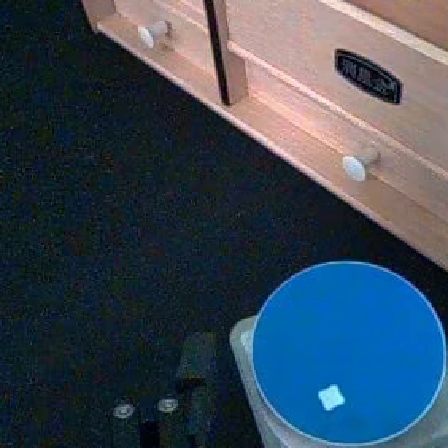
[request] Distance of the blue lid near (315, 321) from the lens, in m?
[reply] Roughly 0.165 m from the viewpoint.
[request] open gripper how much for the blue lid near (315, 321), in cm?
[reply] I'd estimate 5.0 cm.
